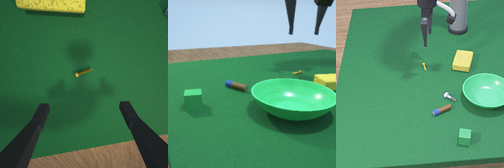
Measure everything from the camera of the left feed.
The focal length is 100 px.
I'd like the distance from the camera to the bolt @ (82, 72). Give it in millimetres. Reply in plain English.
In camera coordinates, the bolt @ (82, 72) has a depth of 225 mm.
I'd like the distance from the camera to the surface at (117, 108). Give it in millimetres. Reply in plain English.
In camera coordinates, the surface at (117, 108) has a depth of 294 mm.
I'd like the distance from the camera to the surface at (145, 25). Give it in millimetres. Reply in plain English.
In camera coordinates, the surface at (145, 25) has a depth of 185 mm.
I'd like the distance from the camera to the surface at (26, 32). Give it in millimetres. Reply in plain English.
In camera coordinates, the surface at (26, 32) has a depth of 187 mm.
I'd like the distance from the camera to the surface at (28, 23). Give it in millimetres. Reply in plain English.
In camera coordinates, the surface at (28, 23) has a depth of 180 mm.
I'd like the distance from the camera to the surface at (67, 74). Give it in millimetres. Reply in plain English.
In camera coordinates, the surface at (67, 74) has a depth of 234 mm.
